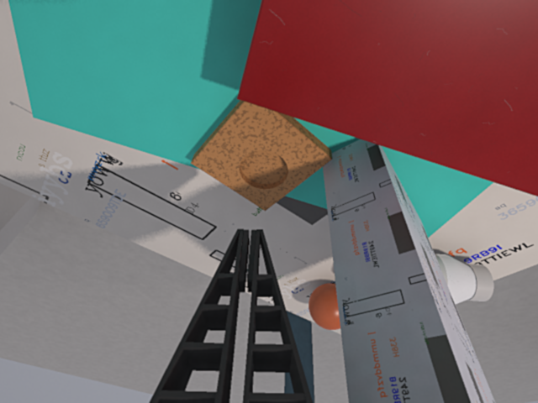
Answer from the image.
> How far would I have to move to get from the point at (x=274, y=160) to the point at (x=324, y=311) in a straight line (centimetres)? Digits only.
15.6
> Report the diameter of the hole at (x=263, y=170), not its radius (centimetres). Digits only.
3.2
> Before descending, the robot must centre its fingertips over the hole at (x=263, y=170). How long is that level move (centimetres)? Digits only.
1.3
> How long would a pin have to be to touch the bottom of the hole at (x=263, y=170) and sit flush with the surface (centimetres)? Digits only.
0.5
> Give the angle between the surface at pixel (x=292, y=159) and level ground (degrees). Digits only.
0
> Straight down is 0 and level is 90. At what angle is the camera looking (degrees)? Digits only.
44
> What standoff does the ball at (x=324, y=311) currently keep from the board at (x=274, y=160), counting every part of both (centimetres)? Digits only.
11.3
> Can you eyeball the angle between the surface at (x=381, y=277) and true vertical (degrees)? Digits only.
0
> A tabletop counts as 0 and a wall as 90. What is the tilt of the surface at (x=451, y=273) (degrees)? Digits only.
72
